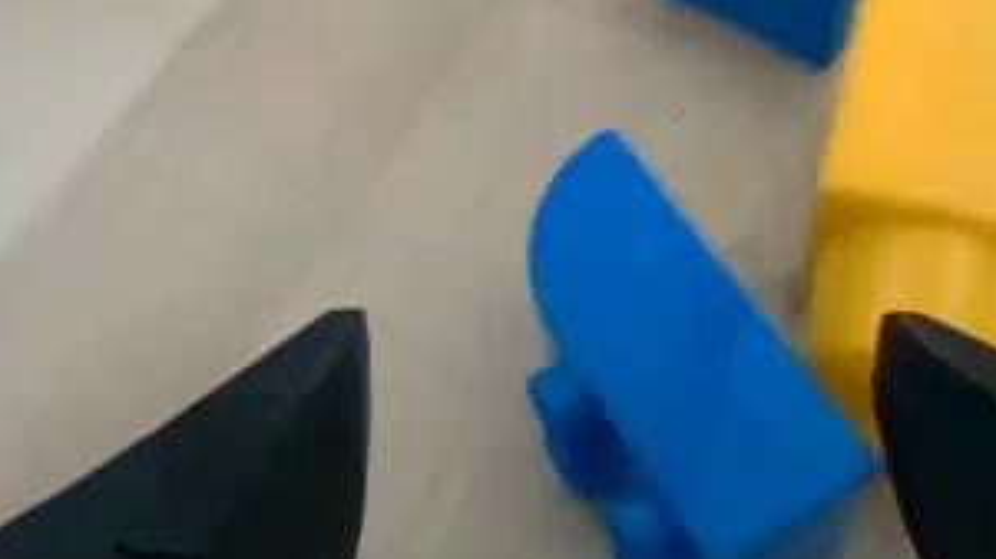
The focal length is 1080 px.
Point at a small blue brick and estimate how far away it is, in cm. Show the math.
Position in the image: (686, 385)
Edges: (554, 465), (758, 312)
Apparent size = √((758 - 554)² + (465 - 312)²) = 255 px
True size ≈ 2.7 cm
Distance from the camera = focal length · true size / apparent size = 1080 · 2.7 / 255 = 11.4 cm
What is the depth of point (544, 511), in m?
0.13
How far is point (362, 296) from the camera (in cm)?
15.1
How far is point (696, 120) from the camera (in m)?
0.16
